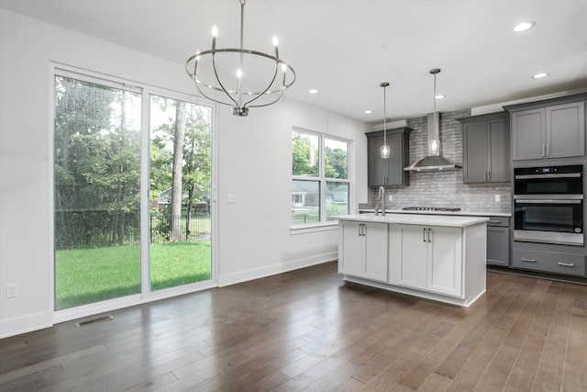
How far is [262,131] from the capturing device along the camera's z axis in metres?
4.62

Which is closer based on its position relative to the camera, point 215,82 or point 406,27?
point 406,27

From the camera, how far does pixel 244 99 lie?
14.3 feet

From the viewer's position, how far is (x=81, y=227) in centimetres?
313

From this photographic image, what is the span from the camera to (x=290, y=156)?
198 inches

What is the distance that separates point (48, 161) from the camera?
288cm

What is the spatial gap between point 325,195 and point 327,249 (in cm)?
100

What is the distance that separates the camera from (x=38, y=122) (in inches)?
111

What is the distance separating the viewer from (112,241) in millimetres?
3320

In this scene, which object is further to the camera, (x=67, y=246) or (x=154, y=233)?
(x=154, y=233)

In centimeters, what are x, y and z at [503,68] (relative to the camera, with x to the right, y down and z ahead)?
(258, -157, 384)

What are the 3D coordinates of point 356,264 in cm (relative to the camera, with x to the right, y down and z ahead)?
(84, 92, 414)

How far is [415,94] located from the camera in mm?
4832

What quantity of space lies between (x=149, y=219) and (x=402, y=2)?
130 inches

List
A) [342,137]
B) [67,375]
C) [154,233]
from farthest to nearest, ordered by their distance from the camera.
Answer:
[342,137]
[154,233]
[67,375]

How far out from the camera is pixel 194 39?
3.19 metres

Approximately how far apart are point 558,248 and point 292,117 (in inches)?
167

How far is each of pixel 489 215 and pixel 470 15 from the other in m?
3.25

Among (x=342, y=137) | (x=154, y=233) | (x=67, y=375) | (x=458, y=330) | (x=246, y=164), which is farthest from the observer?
(x=342, y=137)

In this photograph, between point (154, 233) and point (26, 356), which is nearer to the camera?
point (26, 356)

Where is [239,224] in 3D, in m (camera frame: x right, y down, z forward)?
(-0.74, 0.39, 4.31)

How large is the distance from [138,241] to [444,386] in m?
3.16

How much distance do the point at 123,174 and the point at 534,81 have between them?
17.7 ft
